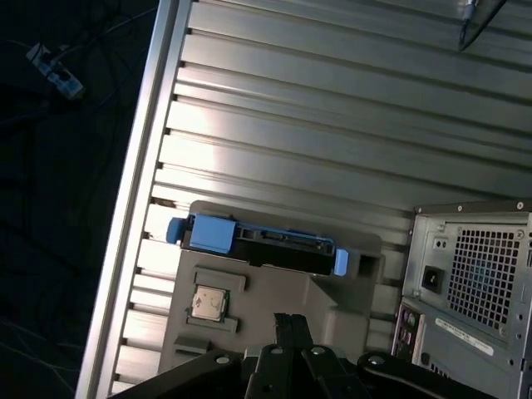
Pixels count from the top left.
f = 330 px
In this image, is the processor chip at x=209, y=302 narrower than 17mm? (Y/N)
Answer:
N
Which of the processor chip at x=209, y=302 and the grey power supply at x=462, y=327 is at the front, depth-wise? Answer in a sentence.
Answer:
In the depth comparison of the processor chip at x=209, y=302 and the grey power supply at x=462, y=327, the closer one is the grey power supply.
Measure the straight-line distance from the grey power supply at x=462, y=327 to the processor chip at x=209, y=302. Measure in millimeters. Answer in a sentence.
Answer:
The segment joining the grey power supply at x=462, y=327 and the processor chip at x=209, y=302 has a length of 233mm.
